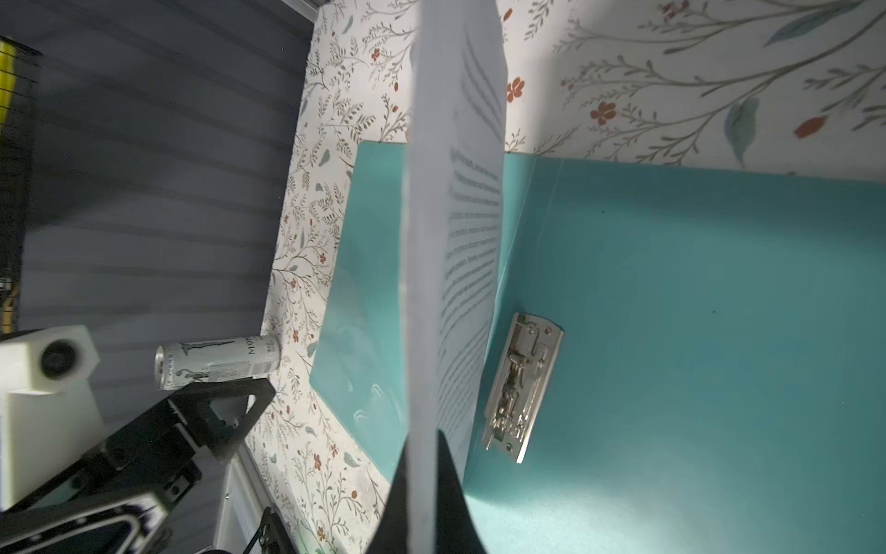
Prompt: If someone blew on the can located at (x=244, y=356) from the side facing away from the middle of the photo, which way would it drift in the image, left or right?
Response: right

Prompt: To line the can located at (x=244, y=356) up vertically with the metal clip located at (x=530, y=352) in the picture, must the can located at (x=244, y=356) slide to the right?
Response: yes

